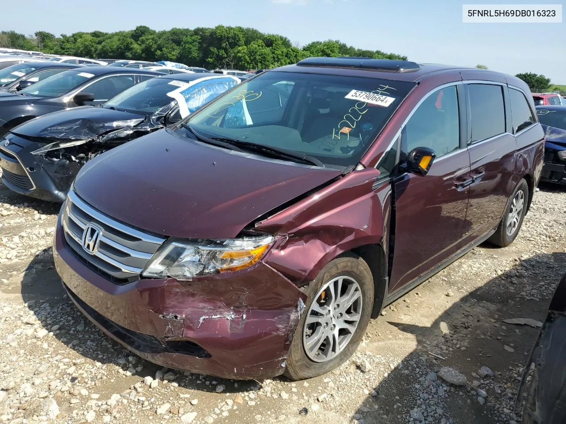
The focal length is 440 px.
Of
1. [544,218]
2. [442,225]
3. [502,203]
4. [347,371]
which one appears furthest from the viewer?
[544,218]

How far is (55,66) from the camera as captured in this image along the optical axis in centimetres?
991

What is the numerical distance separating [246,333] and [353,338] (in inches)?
36.2

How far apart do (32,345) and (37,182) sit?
2.60 meters

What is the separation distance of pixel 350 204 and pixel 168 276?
42.5 inches

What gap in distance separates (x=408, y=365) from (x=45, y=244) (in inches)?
136

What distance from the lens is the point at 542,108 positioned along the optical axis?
30.2 feet

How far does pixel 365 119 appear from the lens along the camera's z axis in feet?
9.50

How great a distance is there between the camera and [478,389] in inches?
107

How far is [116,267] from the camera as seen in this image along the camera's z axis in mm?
2271

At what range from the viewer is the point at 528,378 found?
201 cm

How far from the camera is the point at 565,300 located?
81.1 inches

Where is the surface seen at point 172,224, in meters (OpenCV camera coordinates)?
(-0.55, 0.06, 2.18)

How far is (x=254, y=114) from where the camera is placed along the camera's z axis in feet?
11.2

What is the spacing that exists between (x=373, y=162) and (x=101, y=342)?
2.06 metres

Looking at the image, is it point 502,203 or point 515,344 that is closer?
point 515,344

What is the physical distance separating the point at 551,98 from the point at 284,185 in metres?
16.0

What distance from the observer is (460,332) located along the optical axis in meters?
3.35

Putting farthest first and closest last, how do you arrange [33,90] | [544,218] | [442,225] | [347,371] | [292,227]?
[33,90] → [544,218] → [442,225] → [347,371] → [292,227]

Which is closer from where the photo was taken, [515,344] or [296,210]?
[296,210]

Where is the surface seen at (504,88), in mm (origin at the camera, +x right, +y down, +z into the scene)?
(2164, -1202, 4258)

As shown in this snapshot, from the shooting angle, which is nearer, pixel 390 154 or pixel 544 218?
pixel 390 154

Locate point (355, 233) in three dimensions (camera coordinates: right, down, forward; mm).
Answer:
(410, 124, 2473)
